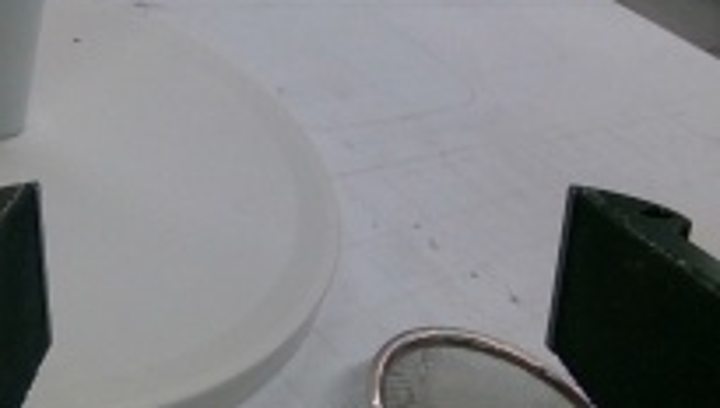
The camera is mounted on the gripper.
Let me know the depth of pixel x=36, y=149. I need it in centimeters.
20.1 centimeters
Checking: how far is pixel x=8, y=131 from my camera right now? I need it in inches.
7.8 inches
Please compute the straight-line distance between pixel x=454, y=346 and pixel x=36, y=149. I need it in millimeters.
129 millimeters
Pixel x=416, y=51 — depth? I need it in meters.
0.411 meters
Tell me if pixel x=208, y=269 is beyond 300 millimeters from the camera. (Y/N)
N
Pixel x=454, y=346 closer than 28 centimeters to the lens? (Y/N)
Y
